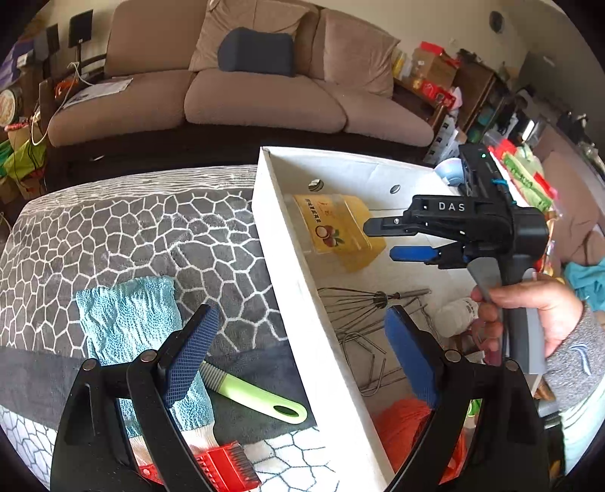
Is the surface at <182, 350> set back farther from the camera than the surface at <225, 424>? no
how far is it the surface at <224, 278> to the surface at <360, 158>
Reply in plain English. I'd say 23.0 cm.
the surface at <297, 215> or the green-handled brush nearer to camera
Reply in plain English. It's the green-handled brush.
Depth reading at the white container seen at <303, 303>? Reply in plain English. Roughly 15.9 cm from the viewpoint.
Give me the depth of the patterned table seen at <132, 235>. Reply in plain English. Somewhere near 24.8 cm.
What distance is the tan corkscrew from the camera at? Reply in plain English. I'd need a view that shows the tan corkscrew, and this one doesn't.
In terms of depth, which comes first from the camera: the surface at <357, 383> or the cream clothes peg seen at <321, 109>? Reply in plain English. I don't see a cream clothes peg.
